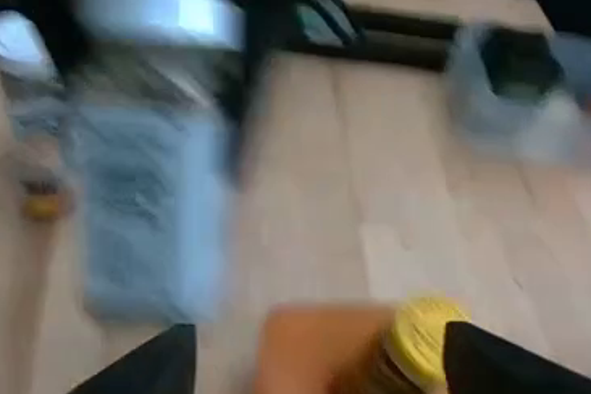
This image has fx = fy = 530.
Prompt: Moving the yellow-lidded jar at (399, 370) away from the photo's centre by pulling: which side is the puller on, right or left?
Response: Right.

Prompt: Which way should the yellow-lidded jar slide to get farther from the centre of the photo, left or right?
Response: Right.

